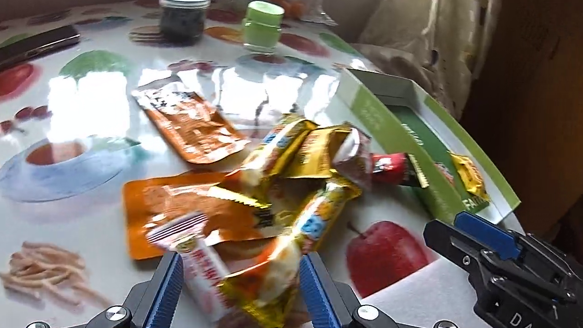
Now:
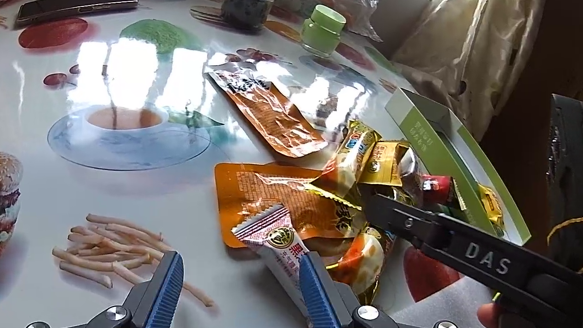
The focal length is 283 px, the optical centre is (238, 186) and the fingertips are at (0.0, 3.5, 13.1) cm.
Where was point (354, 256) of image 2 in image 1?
[263, 260]
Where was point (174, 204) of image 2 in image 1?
[90, 225]
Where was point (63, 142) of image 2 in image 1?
[6, 183]
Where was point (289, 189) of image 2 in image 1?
[196, 197]
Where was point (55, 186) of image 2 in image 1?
[0, 221]
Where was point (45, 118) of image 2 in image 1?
out of view
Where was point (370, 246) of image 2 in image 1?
[282, 249]
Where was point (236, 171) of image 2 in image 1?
[143, 187]
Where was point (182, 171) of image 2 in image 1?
[99, 193]
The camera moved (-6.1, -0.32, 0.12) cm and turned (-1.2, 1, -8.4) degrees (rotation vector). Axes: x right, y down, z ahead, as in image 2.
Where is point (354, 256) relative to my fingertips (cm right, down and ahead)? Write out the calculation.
Match in image 1: (263, 260)
Lens distortion: too large to triangulate
Depth ≈ 14.2 cm
Right of the camera ≈ 6.4 cm
Down from the camera ≈ 3.8 cm
From the fingertips = (right, down, depth) − fingertips = (6.4, 3.8, 14.2) − (0.0, 3.5, 13.1) = (6.4, 0.3, 1.1) cm
Between the fingers? no
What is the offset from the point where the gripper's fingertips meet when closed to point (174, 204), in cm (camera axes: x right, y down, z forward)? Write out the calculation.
Match in image 1: (90, 225)
Lens distortion: too large to triangulate
Depth ≈ 15.4 cm
Right of the camera = (x − centre x) × depth / focal length = (174 − 238) × 15.4 / 283 = -3.5 cm
Down from the camera = (y − centre y) × depth / focal length = (204 − 186) × 15.4 / 283 = 1.0 cm
From the fingertips = (right, down, depth) − fingertips = (-3.5, 1.0, 15.4) − (0.0, 3.5, 13.1) = (-3.5, -2.5, 2.3) cm
Between the fingers? no
